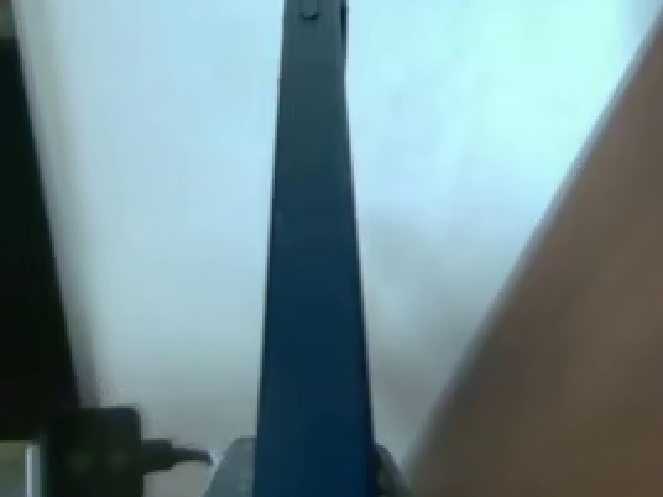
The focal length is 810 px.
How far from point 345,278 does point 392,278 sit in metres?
0.62

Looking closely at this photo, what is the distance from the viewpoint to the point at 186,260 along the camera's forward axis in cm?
66.8

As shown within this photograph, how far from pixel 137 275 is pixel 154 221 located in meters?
0.08

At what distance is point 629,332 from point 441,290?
231 mm

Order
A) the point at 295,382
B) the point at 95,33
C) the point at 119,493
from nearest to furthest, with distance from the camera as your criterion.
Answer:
1. the point at 295,382
2. the point at 119,493
3. the point at 95,33

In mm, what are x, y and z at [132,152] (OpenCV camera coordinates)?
(-138, -68, 556)

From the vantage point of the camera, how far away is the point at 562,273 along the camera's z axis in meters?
0.61

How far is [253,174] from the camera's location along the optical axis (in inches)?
23.00

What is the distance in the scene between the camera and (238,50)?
0.49 m

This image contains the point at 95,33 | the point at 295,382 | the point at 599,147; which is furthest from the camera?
the point at 599,147

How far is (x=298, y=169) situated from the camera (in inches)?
4.16

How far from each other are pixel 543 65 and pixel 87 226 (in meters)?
0.36

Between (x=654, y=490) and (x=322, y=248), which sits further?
(x=654, y=490)

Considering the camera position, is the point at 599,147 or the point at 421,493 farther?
the point at 421,493

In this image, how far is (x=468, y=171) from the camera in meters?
0.60

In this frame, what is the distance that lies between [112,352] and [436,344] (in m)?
0.32

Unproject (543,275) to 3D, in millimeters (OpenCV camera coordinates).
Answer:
(169, 21, 644)

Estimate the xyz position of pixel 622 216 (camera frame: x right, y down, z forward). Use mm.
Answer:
(190, -22, 525)

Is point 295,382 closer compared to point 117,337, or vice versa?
point 295,382

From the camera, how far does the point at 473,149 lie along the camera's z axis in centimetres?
57.8

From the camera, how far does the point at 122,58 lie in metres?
0.48

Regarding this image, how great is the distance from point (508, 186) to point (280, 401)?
55.8 centimetres

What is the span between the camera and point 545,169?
0.60 m
